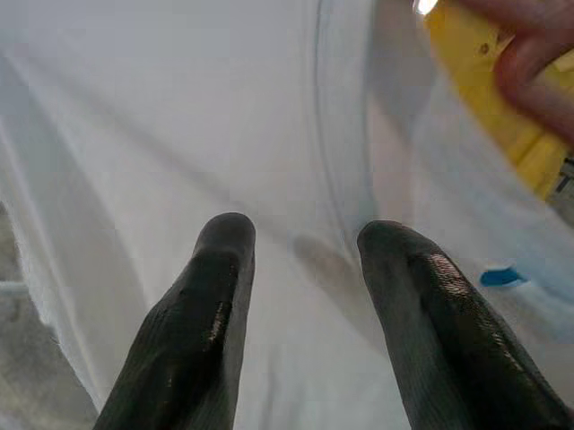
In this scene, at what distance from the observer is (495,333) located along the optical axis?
0.193 ft

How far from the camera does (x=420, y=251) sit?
0.252 ft

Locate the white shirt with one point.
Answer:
(162,117)

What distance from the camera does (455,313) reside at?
61 millimetres

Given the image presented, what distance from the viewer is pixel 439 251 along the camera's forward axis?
0.251ft

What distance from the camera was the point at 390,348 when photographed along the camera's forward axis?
0.079m

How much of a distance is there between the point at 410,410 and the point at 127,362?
0.170 ft

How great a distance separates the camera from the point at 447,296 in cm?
6.4

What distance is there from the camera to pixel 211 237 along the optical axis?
8.4 cm

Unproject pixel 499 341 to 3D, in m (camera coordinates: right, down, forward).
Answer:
(0.033, 0.020, 0.058)

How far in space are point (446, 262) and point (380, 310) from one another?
22mm

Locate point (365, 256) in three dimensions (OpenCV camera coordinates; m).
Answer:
(0.020, 0.011, 0.100)

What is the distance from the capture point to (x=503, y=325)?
0.199ft

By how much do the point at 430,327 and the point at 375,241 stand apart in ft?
0.113
